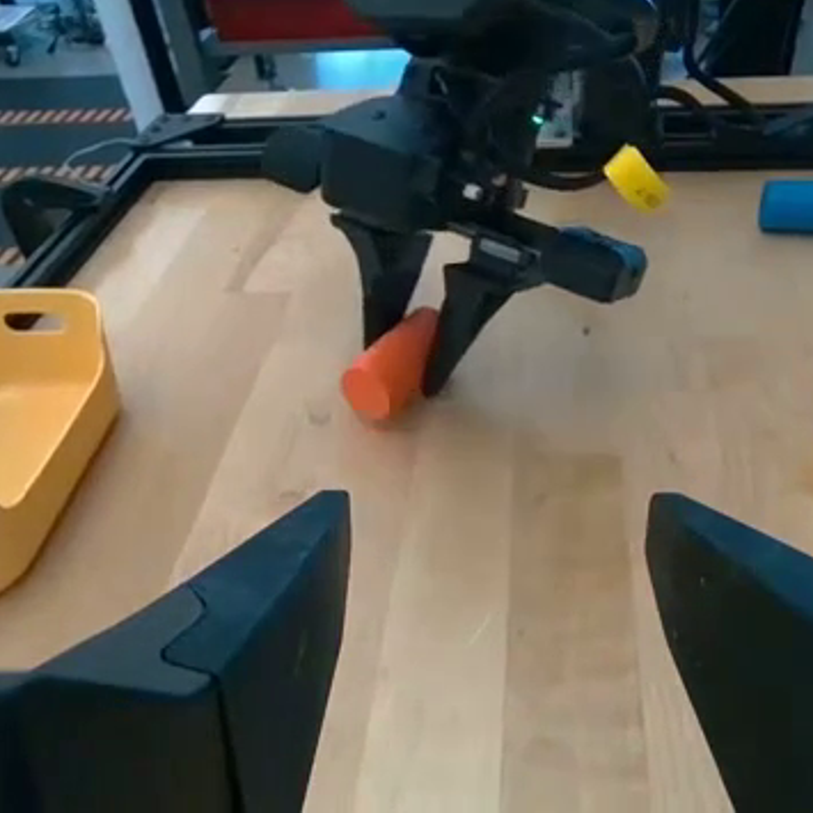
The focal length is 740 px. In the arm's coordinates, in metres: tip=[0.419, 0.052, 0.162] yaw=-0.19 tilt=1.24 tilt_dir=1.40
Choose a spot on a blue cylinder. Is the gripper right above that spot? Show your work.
Blue cylinder: pixel (809, 207)
Spot straight below the gripper: below the picture
Offset right in the picture: about 0.211 m
Offset up in the picture: about 0.351 m
Picture right, in the arm's axes = (cos(yaw), sin(yaw)) = (cos(-0.19), sin(-0.19)) = (0.982, -0.189)
Picture up, in the arm's axes = (-sin(yaw), cos(yaw)) = (0.189, 0.982)
Move = offset right * picture right + offset up * picture up = 0.211 * (0.982, -0.189) + 0.351 * (0.189, 0.982) = (0.274, 0.305) m
Target = tip + move = (0.419, 0.052) + (0.274, 0.305) = (0.693, 0.357) m
Length of the move = sqrt(0.274^2 + 0.305^2) = 0.410 m
Lined up (within 0.02 m)? 0.410 >= 0.02, so no
